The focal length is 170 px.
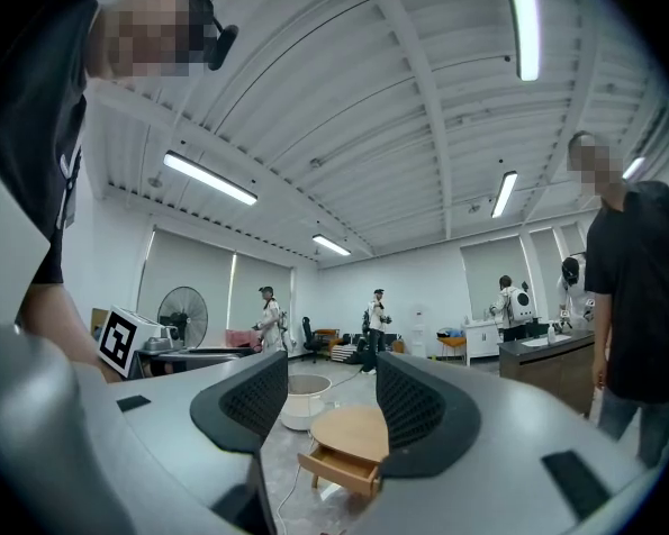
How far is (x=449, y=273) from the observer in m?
3.48

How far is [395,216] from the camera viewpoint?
9.893ft

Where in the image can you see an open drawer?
[340,465]

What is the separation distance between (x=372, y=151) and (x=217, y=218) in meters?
2.87

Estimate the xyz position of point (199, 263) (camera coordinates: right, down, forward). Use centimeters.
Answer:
(-263.4, -8.4, 279.4)

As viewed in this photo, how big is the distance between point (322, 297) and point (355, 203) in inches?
129.85

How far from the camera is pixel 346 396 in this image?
2022mm

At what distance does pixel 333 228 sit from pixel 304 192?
0.93 metres

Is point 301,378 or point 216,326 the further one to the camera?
point 216,326

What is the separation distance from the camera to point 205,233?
9.236 feet

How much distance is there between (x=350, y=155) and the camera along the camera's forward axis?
1.77 metres

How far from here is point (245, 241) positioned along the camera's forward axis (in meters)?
3.51

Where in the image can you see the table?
(351,429)

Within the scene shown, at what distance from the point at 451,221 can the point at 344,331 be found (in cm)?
377.5

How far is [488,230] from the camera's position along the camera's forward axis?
299.1cm

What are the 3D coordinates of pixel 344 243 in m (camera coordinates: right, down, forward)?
(0.249, -0.596, 4.150)

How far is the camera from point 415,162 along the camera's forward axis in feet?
5.96

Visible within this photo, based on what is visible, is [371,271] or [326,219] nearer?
[326,219]

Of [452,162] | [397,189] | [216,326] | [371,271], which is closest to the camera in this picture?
[452,162]
